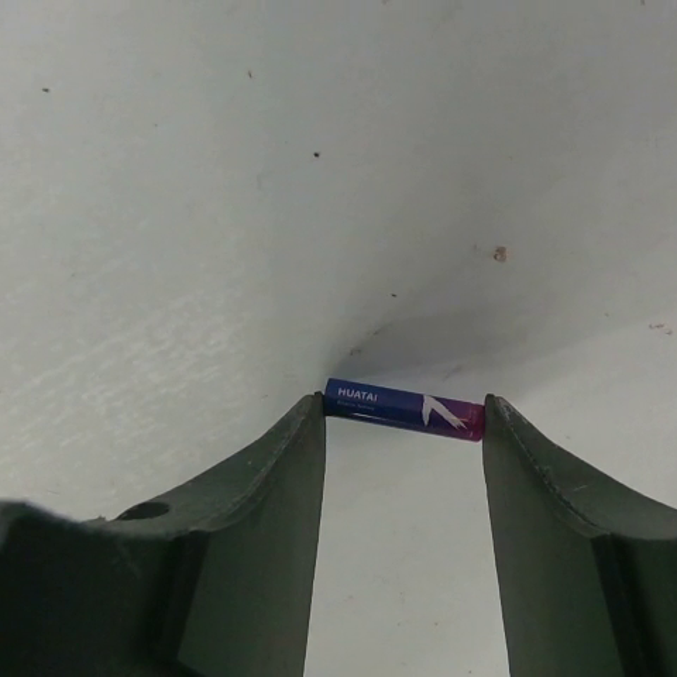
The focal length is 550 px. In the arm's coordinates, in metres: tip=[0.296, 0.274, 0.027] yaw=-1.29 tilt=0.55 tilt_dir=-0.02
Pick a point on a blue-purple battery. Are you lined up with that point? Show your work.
Blue-purple battery: pixel (392, 408)
Going straight down, the gripper lands at: (404, 405)
Gap right in the image: about -0.004 m
Gap up in the image: about 0.003 m
Image right, in the arm's axes = (cos(yaw), sin(yaw)) = (cos(-1.29), sin(-1.29)) = (0.277, -0.961)
Image up, in the arm's axes = (-sin(yaw), cos(yaw)) = (0.961, 0.277)
Move = gap right * image right + gap up * image up = -0.004 * (0.277, -0.961) + 0.003 * (0.961, 0.277) = (0.002, 0.005) m
New position = tip + move = (0.296, 0.274) + (0.002, 0.005) = (0.298, 0.279) m
Distance to move = sqrt(0.002^2 + 0.005^2) = 0.005 m
Lined up (within 0.02 m)? 0.005 < 0.02, so yes
